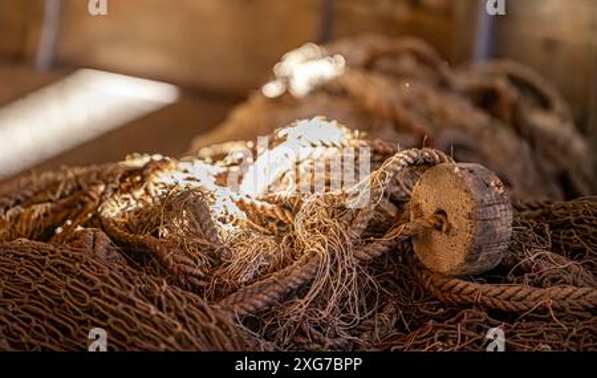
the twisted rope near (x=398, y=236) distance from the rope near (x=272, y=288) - 14 cm.
